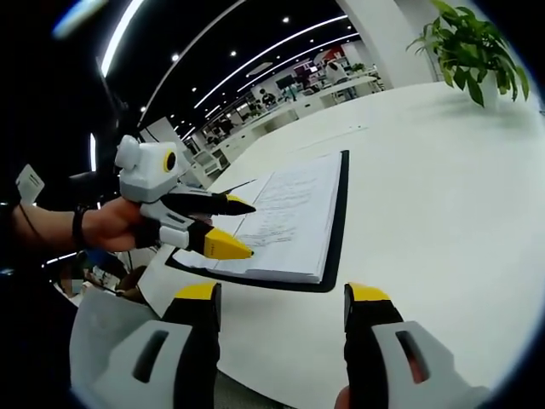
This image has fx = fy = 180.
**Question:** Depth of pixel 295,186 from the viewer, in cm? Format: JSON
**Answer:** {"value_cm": 35.1}

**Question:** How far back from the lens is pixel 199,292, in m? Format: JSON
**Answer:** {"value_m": 0.086}

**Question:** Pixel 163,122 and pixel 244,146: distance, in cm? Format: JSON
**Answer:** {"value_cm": 319.0}

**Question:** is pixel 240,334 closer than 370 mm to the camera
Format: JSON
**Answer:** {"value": true}

